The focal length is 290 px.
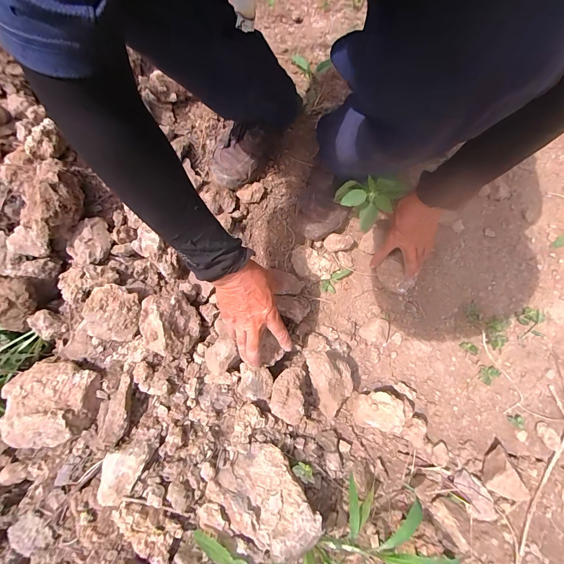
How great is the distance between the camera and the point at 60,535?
1.347 feet

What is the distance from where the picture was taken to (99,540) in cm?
41.1

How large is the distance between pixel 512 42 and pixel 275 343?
0.42 metres

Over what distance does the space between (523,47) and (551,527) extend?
72.5 centimetres

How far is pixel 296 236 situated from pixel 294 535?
0.48 metres

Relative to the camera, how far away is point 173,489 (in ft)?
1.37

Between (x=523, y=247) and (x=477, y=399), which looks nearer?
(x=477, y=399)

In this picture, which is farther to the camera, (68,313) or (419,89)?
(68,313)

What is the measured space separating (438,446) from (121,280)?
0.63m

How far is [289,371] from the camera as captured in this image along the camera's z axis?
0.46m

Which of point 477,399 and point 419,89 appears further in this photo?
point 477,399

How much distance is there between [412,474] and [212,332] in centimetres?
42.7

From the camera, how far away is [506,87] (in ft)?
0.70

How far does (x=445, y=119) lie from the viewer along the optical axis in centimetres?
24.6

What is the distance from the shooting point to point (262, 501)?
1.332 feet

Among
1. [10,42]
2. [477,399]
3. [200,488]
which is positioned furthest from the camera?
[477,399]

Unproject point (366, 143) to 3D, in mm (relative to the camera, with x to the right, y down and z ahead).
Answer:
(91, -150, 318)

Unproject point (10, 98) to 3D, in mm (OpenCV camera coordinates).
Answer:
(-490, -332, 529)

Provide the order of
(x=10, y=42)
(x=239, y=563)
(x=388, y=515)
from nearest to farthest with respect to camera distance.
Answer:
(x=10, y=42) → (x=239, y=563) → (x=388, y=515)

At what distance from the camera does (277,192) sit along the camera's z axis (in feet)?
2.05

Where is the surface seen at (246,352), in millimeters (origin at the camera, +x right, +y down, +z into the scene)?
(-52, 104, 433)

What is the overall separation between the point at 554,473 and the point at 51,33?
0.89m

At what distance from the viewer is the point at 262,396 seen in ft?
1.53
